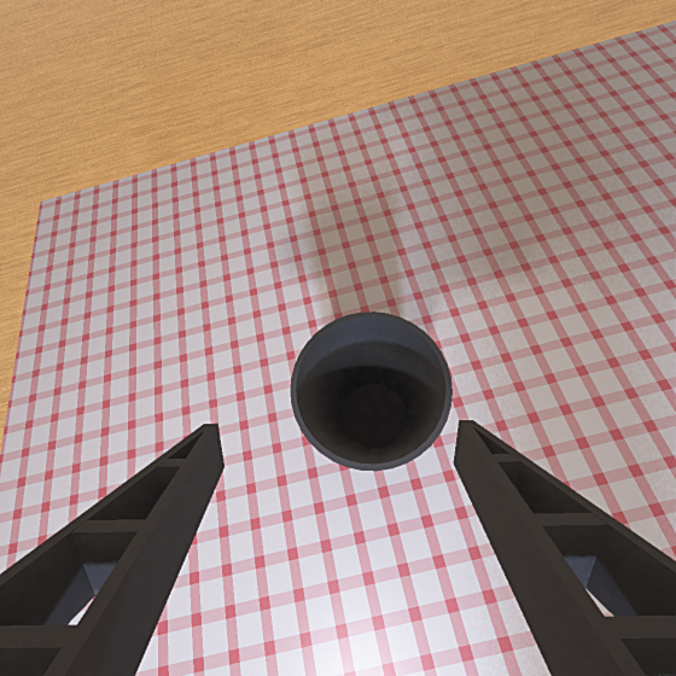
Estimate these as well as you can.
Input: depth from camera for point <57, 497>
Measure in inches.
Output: Maybe 10.6 inches.
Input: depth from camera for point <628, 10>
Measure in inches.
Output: Maybe 60.3 inches.
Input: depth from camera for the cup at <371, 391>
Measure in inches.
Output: Maybe 10.4 inches.
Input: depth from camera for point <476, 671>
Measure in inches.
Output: Maybe 7.9 inches.
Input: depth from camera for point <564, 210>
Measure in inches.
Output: Maybe 12.1 inches.
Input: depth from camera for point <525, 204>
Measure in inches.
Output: Maybe 12.4 inches.
